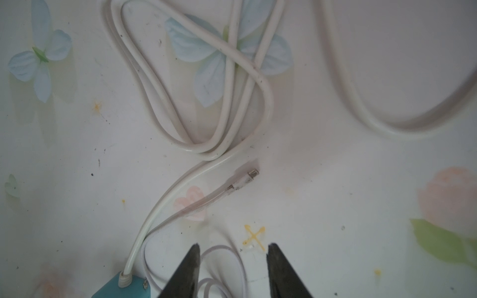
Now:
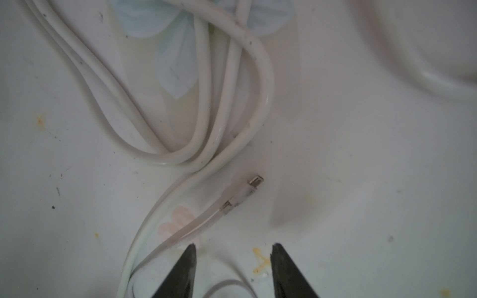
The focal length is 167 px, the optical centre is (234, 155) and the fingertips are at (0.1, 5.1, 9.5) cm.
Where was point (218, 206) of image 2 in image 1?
[224, 189]
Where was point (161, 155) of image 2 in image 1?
[189, 144]
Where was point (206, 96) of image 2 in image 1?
[226, 109]
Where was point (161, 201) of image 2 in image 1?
[181, 180]
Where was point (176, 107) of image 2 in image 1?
[203, 113]
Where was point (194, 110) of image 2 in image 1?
[216, 117]
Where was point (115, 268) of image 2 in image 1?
[133, 228]
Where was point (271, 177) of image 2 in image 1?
[264, 172]
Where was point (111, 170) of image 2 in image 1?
[146, 151]
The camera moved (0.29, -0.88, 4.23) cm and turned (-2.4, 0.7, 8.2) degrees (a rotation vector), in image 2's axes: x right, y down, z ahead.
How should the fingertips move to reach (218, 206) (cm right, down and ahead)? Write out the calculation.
In image 1: (224, 189)
Lens distortion: small
With the camera's turn undone = (224, 189) rotated by (2.4, -0.7, -8.2) degrees = (226, 183)
Disparity in y = 183 - 206 = -23 px
Pixels from centre = 183 - 155 = 28 px
Depth = (focal length * move down - pixels from centre * move ahead) / disparity = (167 * (-0.88) - 28 * 4.23) / (-23) = (-146.96 - 118.44) / (-23) = -265.4 / (-23) = 11.5 cm
Right of the camera ≈ -1.1 cm
Down from the camera ≈ 3.3 cm
Offset = (right, down, depth) - fingertips = (-1.1, 3.3, 11.5) - (0.1, 5.1, 9.5) = (-1.2, -1.8, 2.0) cm
Would closing now pinch that exact spot? no
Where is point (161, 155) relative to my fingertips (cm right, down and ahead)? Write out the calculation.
In image 1: (189, 144)
Lens distortion: small
With the camera's turn undone = (189, 144) rotated by (2.4, -0.7, -8.2) degrees = (185, 144)
Disparity in x = 185 - 161 = 24 px
Pixels from centre = 185 - 234 = -49 px
Depth = (focal length * move right - pixels from centre * move ahead) / disparity = (167 * 0.29 - (-49) * 4.23) / 24 = (48.43 - (-207.27)) / 24 = 255.7 / 24 = 10.7 cm
Right of the camera = (x - centre x) * depth / focal length = (161 - 234) * 10.7 / 167 = -4.7 cm
Down from the camera = (y - centre y) * depth / focal length = (155 - 155) * 10.7 / 167 = 0.0 cm
Offset = (right, down, depth) - fingertips = (-4.7, 0.0, 10.7) - (0.1, 5.1, 9.5) = (-4.8, -5.1, 1.2) cm
Would closing now pinch that exact spot? no
